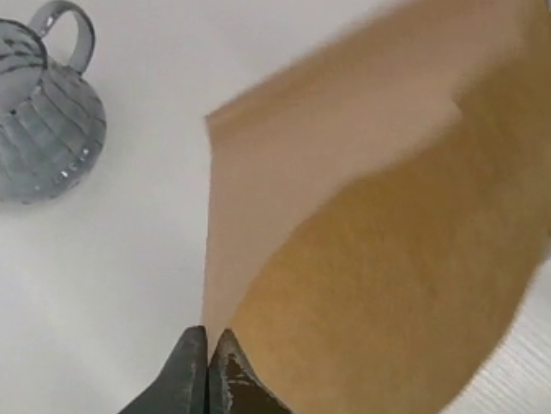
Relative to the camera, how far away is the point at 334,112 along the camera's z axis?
0.161 m

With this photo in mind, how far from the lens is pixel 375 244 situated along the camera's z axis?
15.3 centimetres

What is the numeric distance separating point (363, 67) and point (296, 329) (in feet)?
0.216

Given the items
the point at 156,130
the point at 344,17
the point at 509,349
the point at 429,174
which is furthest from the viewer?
the point at 344,17

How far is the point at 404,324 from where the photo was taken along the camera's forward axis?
157 mm

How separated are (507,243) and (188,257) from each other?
0.302 meters

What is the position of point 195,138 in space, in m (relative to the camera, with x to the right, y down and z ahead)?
(-0.059, -0.049, 0.466)

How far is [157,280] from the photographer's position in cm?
42.6

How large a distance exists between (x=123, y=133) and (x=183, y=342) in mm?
361

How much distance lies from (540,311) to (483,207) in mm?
300

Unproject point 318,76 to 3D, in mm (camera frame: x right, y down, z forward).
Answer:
(10, -32, 165)

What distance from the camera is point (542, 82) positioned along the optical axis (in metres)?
0.156

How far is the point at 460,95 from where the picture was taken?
6.10 inches

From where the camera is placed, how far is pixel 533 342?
411mm

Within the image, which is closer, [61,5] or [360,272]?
[360,272]

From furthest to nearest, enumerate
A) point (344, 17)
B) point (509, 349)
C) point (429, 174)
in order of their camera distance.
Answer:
point (344, 17) → point (509, 349) → point (429, 174)

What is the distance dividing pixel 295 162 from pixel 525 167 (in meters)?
0.053

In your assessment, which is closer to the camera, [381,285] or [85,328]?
[381,285]

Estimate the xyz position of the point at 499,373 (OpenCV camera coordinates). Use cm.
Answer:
(13.9, 10.4, 40.3)

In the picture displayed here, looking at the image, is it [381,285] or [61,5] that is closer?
[381,285]

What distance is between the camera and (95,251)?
0.434 m

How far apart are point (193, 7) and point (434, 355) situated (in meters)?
0.416

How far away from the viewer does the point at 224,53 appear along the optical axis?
495 millimetres
